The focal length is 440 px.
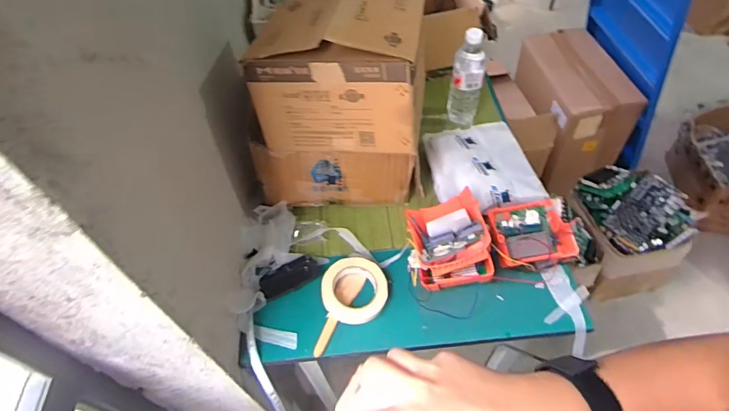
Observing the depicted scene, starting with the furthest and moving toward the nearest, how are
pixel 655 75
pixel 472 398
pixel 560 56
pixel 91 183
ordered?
pixel 560 56, pixel 655 75, pixel 91 183, pixel 472 398

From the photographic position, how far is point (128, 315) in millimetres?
506

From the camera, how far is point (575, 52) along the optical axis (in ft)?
5.101

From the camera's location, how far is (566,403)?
284mm

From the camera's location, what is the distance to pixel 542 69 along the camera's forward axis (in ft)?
5.362

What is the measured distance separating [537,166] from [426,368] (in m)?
1.221

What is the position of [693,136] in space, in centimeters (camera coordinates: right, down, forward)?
(125.1, -26.1, 165.4)

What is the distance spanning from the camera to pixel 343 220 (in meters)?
0.898

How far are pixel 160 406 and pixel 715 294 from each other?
170.2cm

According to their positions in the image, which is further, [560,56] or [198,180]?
[560,56]

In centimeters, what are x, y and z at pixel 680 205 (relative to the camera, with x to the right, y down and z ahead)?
(89.2, 0.1, 123.1)

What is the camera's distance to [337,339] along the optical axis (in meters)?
0.763

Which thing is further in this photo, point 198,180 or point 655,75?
point 655,75

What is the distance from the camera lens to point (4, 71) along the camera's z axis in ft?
1.032

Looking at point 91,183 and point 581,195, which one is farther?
point 581,195

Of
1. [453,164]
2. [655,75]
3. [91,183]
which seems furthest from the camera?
[655,75]

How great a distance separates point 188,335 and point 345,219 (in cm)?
40.7

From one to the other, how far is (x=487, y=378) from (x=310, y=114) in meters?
0.513

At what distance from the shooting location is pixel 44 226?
1.205ft

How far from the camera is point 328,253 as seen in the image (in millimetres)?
867

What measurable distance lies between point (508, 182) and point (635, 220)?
678 millimetres

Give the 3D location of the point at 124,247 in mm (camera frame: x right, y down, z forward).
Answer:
(-239, 42, 433)

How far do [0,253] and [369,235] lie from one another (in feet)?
1.937
